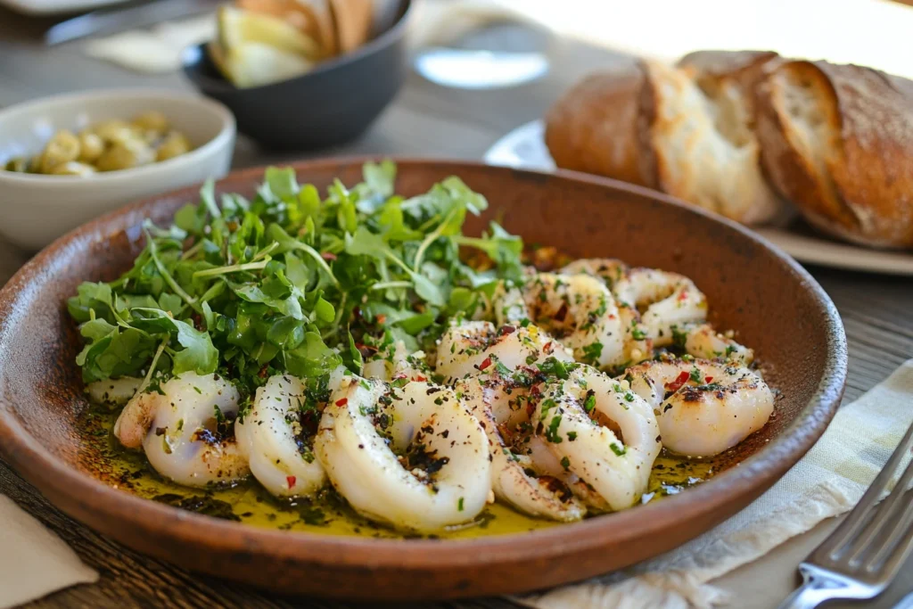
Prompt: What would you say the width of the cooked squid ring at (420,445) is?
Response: About 2 inches.

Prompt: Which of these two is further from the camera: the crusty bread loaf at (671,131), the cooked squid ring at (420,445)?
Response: The crusty bread loaf.

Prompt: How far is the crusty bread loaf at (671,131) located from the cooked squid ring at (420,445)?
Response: About 9 inches.

